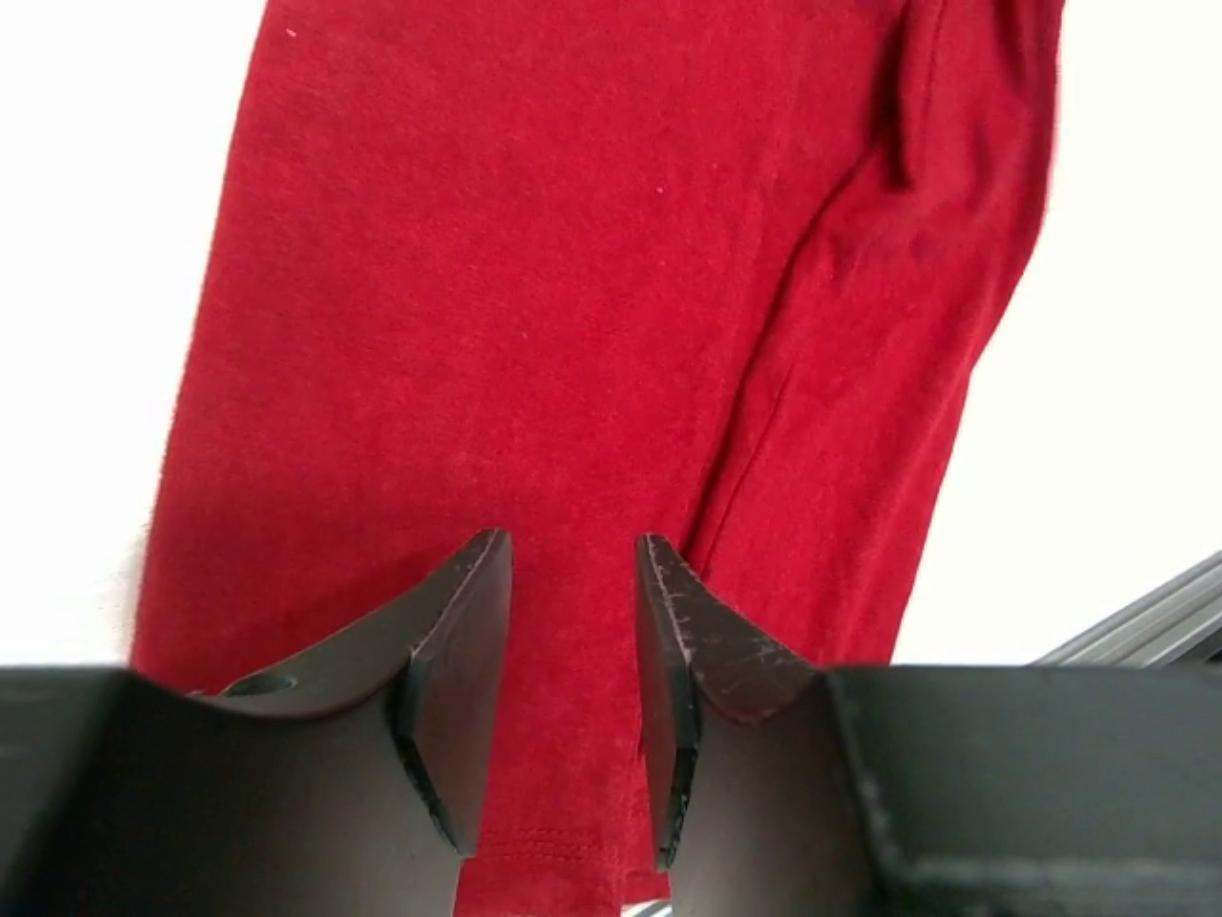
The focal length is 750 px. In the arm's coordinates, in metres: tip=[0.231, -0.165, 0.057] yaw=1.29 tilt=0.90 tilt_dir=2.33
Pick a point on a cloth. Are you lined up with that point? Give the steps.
Cloth: pixel (592, 276)
Where the gripper would land, going straight down: (485, 514)
Offset right in the image ≈ 0.029 m
Offset up in the image ≈ 0.058 m
Image right, in the arm's axes = (cos(yaw), sin(yaw)) = (cos(1.29), sin(1.29)) = (0.277, 0.961)
Image up, in the arm's axes = (-sin(yaw), cos(yaw)) = (-0.961, 0.277)
Move = offset right × image right + offset up × image up = 0.029 × (0.277, 0.961) + 0.058 × (-0.961, 0.277) = (-0.048, 0.044) m
Target = tip + move = (0.231, -0.165) + (-0.048, 0.044) = (0.183, -0.121) m
Distance to move = √((-0.048)² + 0.044²) = 0.065 m
Lined up (within 0.02 m)? 0.065 ≥ 0.02, so no
